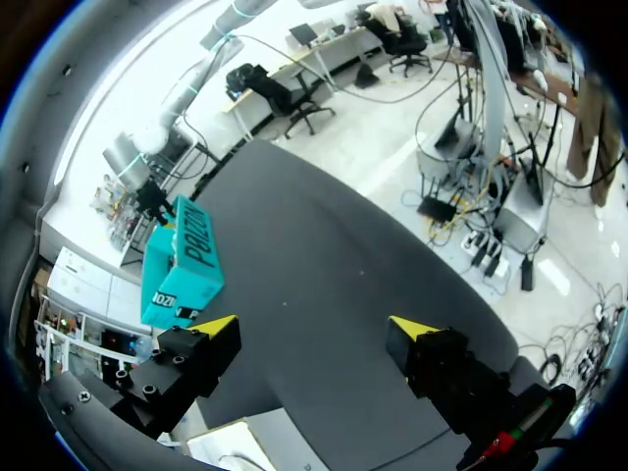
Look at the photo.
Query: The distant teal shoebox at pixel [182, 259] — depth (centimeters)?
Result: around 43.3 cm
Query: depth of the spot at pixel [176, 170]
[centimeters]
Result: around 214.5 cm
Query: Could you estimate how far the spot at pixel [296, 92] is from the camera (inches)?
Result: around 75.9 in
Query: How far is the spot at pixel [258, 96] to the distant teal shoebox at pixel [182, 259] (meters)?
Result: around 3.186 m
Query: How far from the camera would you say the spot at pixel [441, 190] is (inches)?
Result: around 38.6 in
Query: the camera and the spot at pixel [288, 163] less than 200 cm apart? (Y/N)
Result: Y
